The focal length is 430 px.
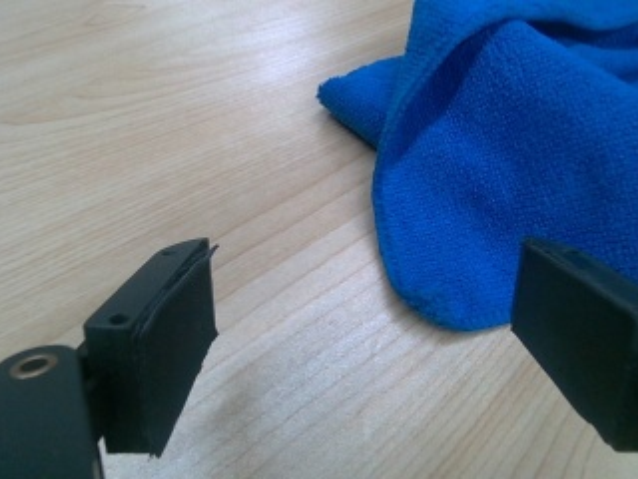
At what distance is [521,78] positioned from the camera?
14.5 cm

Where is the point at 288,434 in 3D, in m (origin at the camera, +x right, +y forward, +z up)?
(-0.009, 0.122, -0.055)

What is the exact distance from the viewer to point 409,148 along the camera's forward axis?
165 millimetres

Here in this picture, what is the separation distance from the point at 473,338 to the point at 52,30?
24.2 cm

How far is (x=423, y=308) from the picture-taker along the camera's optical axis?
0.141 m

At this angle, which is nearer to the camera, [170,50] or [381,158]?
[381,158]

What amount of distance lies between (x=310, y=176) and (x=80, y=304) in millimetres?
93

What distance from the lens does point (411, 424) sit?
0.125 meters

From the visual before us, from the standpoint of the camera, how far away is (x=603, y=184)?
13.3 centimetres

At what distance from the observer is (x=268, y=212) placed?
16.3cm

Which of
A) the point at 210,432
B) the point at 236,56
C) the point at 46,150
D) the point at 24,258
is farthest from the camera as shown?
the point at 236,56

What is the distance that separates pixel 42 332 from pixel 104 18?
0.561 ft

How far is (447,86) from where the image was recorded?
0.520 ft

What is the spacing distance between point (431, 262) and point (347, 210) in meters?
0.037

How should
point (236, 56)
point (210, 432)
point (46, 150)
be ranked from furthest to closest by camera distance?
1. point (236, 56)
2. point (46, 150)
3. point (210, 432)

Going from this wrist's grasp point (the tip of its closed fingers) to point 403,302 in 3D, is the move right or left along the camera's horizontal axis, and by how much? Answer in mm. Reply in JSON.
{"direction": "right", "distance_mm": 19}

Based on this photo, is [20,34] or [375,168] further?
[20,34]

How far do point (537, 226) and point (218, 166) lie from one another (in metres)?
0.120

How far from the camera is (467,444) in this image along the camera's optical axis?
0.122m

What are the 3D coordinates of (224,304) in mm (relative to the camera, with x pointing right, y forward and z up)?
(-31, 142, -21)

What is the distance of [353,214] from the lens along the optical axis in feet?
0.538

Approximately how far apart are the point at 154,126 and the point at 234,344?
10.4 cm

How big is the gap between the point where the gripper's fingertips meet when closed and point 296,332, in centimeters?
3.7

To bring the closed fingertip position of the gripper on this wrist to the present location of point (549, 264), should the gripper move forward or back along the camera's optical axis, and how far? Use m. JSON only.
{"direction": "back", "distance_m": 0.028}

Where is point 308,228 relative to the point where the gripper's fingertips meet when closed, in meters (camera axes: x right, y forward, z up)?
(-0.014, 0.046, 0.012)

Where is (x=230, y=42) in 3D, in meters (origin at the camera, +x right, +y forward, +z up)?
(-0.045, 0.217, 0.099)

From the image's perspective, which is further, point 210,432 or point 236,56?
point 236,56
